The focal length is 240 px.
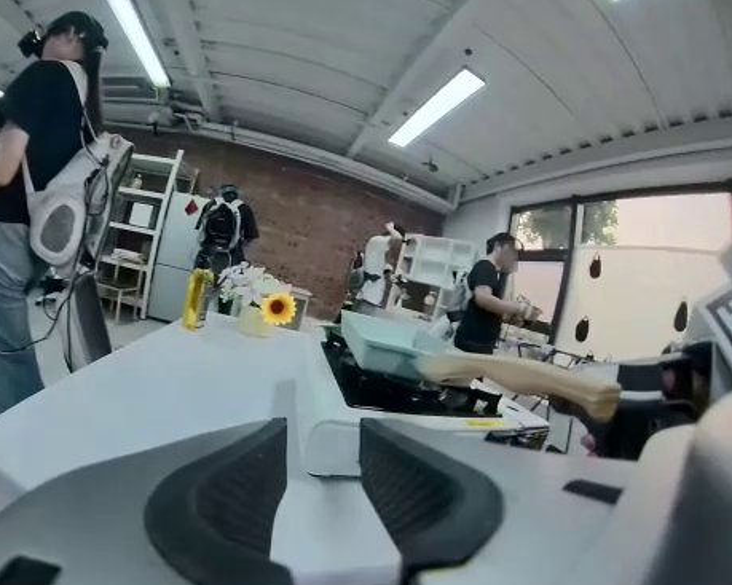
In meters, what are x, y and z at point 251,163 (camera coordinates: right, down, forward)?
(-1.663, -1.985, 3.128)

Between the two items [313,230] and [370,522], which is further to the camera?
[313,230]

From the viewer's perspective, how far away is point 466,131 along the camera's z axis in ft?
8.63

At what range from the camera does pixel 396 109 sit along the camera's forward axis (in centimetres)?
249.6

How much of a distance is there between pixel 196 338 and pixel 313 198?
3491 mm

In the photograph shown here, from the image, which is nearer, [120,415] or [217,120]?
[120,415]

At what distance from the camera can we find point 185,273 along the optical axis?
97.19 inches

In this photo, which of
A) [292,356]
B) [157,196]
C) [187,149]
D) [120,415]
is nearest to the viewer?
[120,415]

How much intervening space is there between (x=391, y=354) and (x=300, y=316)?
9.912 feet

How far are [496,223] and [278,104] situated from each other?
11.304 feet

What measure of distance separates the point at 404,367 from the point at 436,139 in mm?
3528

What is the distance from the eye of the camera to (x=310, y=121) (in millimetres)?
2977

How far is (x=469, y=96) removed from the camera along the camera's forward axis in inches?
67.17

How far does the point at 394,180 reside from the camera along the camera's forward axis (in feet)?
11.80

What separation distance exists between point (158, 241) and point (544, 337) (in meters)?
4.87

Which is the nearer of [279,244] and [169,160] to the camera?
[169,160]

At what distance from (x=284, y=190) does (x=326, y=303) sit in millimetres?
1872

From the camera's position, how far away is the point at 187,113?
7.718ft

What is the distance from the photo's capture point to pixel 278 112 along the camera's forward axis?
9.190 feet

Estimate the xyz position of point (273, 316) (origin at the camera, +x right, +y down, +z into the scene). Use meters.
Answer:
(-0.233, 0.061, 0.577)

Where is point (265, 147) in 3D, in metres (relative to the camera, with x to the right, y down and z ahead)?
(-1.368, -2.114, 2.972)

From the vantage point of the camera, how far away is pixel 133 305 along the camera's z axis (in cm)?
224.8

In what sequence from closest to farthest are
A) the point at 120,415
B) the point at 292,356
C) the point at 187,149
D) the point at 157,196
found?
the point at 120,415
the point at 292,356
the point at 157,196
the point at 187,149
